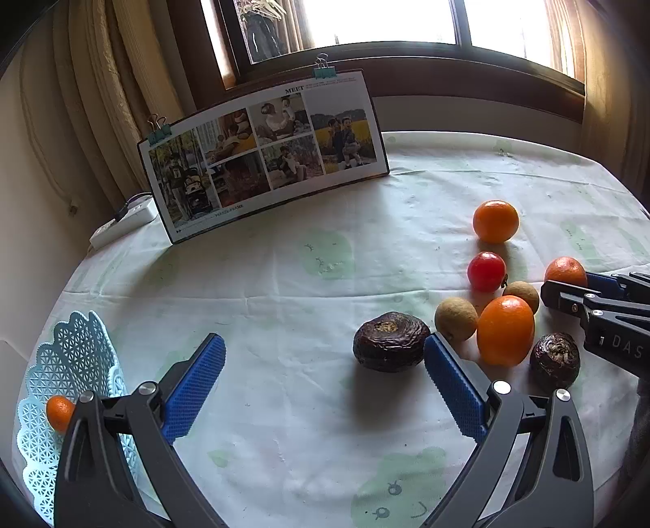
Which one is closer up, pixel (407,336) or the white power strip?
Pixel (407,336).
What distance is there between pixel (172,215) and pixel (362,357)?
~27.8 cm.
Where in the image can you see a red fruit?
(486,271)
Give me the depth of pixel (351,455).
~10.0 cm.
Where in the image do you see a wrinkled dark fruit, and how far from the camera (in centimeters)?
(391,341), 11.8 cm
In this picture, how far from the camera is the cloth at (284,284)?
~19.5 cm.
